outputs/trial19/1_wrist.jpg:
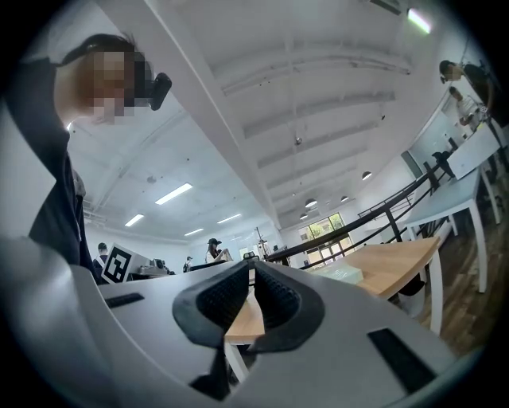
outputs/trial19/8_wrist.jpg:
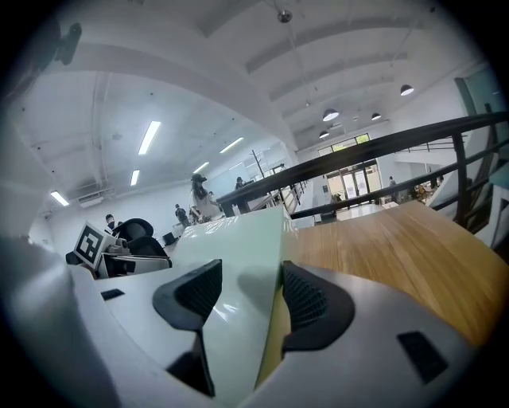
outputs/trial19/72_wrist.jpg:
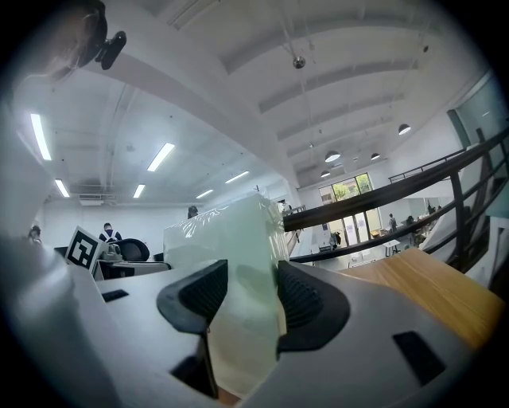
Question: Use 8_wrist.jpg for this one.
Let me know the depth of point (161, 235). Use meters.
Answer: 5.03 m or so.

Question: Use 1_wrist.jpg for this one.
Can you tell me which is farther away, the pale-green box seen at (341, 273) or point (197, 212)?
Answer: The farther one is point (197, 212).

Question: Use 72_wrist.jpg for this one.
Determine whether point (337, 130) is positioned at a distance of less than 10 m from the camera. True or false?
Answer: true

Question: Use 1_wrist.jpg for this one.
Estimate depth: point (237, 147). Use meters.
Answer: 1.32 m or so.

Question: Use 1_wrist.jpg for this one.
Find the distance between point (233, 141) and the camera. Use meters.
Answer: That's 1.23 m.

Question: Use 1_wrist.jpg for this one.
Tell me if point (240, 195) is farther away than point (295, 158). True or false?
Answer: true

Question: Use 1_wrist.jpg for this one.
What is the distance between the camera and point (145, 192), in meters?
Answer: Somewhere near 3.39 m.

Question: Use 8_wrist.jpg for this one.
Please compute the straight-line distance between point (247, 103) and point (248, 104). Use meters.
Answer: It comes to 0.10 m.

